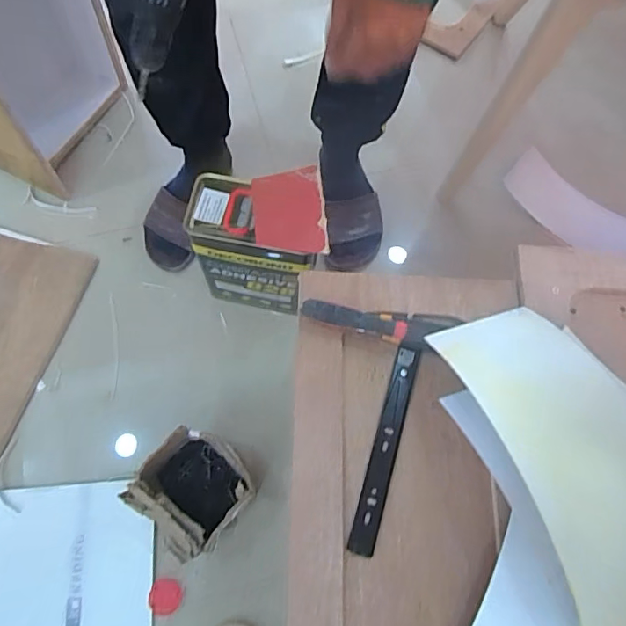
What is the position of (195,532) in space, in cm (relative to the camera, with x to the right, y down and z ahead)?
(-14.5, 27.1, 62.8)

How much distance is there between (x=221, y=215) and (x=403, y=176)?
649 millimetres

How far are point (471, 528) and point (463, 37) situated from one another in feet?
3.08

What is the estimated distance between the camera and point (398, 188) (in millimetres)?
1148

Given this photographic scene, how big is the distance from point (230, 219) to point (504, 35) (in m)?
0.79

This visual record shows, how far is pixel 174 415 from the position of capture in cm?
79.2

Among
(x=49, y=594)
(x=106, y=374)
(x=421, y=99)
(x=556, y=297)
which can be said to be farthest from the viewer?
(x=421, y=99)

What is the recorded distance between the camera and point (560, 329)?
0.54 metres

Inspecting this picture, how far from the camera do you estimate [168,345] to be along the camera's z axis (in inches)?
32.58

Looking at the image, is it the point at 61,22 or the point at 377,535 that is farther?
the point at 61,22

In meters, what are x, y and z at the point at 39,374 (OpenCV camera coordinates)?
(-0.423, 0.094, 0.773)

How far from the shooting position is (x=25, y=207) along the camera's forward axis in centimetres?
85.7

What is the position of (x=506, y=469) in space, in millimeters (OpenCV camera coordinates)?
(165, 133, 439)

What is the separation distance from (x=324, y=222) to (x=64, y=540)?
563mm

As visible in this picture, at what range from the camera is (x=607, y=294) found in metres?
0.58

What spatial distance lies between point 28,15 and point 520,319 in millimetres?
827

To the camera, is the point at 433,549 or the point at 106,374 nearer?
the point at 433,549

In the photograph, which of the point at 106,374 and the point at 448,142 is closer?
the point at 106,374

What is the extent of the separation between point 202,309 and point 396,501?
486 millimetres

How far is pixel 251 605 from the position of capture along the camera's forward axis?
697 millimetres

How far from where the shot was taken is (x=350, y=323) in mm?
514

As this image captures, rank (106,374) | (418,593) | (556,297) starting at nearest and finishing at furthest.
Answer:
1. (418,593)
2. (556,297)
3. (106,374)

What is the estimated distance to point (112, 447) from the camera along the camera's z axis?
756 mm
